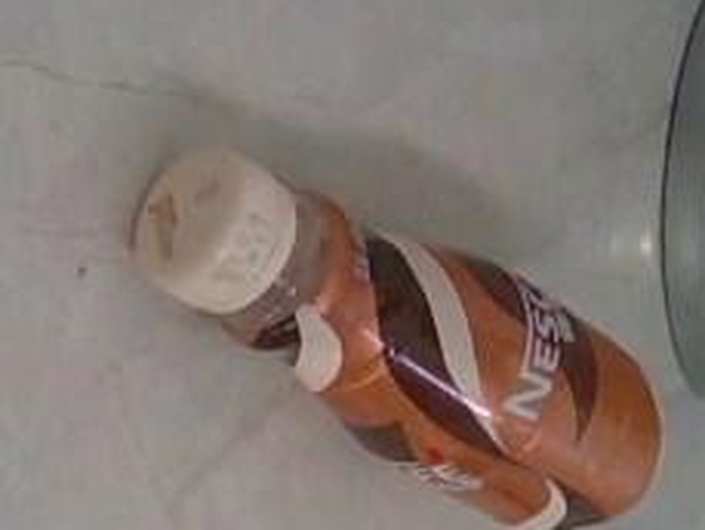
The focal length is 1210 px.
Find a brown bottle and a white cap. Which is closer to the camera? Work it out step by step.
Brown bottle: at (438, 355), depth ≈ 27.3 cm
White cap: at (220, 223), depth ≈ 24.6 cm
Comparison: 24.6 < 27.3
Closer: white cap
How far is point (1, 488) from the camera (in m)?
0.244
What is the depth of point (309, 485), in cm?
32.2
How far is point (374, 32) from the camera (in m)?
0.317
